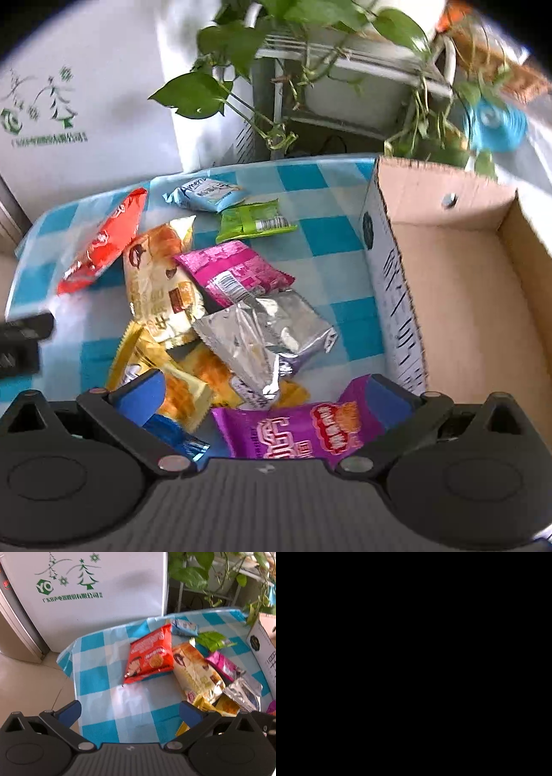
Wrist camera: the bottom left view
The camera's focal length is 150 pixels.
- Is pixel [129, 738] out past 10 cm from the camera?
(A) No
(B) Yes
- B
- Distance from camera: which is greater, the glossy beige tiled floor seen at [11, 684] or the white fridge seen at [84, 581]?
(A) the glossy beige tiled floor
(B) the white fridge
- A
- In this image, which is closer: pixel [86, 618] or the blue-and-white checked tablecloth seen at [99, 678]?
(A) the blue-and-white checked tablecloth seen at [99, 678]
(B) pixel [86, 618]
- A
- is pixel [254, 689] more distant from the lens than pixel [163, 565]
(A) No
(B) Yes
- A
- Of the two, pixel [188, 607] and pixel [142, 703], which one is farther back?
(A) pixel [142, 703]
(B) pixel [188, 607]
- B
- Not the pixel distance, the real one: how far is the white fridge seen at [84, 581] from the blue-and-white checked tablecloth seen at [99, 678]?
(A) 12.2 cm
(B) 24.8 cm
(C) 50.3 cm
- B
